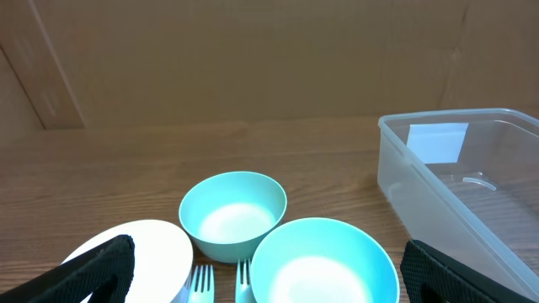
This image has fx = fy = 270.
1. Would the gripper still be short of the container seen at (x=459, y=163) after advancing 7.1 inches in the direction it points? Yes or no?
yes
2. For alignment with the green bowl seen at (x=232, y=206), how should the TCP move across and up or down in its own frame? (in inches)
1.9 left, then 5.9 down
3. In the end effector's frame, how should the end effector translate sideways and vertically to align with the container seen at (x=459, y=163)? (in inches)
10.8 right, then 4.5 down
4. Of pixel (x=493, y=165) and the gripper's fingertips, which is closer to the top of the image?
pixel (x=493, y=165)
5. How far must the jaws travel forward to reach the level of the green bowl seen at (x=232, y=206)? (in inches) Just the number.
8.7
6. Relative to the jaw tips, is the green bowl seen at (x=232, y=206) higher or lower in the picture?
higher
